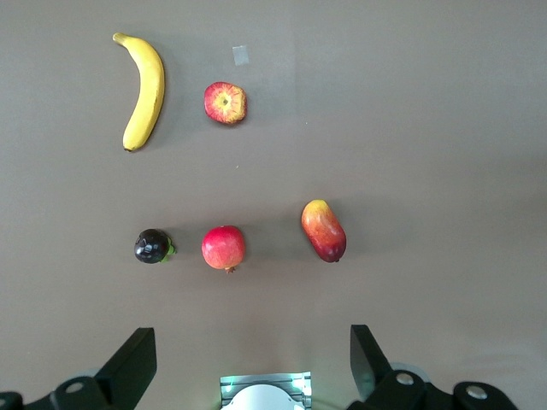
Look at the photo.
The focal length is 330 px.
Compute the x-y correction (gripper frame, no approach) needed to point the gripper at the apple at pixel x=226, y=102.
Left: 6.9 cm / up: 20.0 cm.

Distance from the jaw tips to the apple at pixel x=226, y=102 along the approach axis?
38.1 cm.

